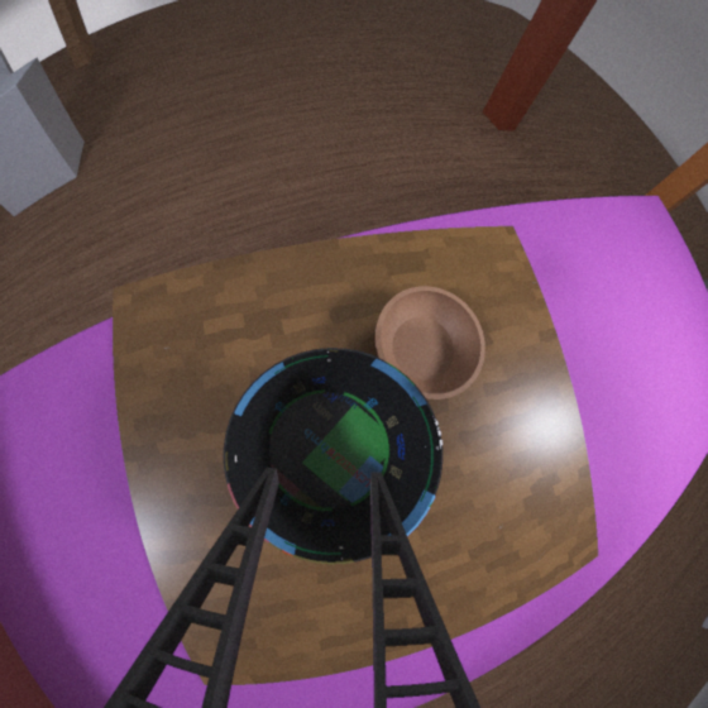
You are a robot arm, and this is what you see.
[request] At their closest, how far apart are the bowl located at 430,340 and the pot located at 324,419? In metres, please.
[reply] approximately 0.016 metres
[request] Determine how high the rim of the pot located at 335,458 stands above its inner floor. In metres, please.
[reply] approximately 0.088 metres
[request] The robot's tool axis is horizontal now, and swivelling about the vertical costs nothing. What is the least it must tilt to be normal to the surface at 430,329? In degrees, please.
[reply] approximately 90 degrees
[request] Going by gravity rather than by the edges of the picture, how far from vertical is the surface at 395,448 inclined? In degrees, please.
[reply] approximately 15 degrees
